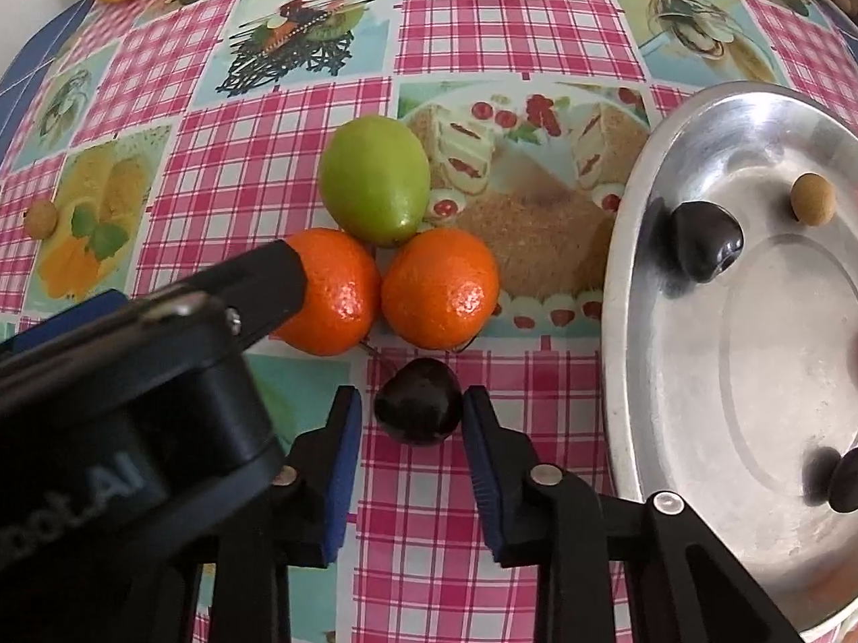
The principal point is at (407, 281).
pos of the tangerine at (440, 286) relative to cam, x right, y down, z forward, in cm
0.9, -0.1, 11.3
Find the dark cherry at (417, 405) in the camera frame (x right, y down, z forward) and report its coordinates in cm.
0.3, 3.3, 11.7
